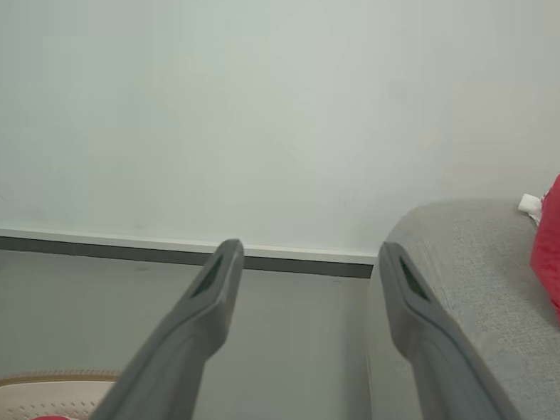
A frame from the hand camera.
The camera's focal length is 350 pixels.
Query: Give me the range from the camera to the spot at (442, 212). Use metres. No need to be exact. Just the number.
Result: 0.42
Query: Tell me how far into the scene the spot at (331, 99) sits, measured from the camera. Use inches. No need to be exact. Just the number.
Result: 25
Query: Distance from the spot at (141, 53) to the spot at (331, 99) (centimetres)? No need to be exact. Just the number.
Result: 35
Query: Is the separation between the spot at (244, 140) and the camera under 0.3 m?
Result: no
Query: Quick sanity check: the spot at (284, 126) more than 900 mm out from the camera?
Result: no
